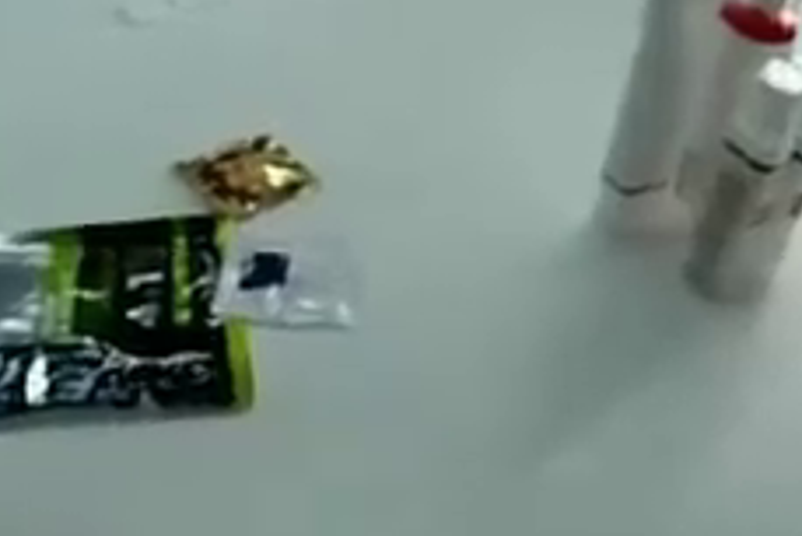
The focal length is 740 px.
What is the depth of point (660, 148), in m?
0.353
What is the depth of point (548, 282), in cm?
35.8
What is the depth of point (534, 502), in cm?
26.1
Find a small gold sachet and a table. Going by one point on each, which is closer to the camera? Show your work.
Small gold sachet: pixel (250, 176), depth: about 40.7 cm
Table: pixel (397, 516), depth: about 25.4 cm
Comparison: 25.4 < 40.7
Closer to the camera: table
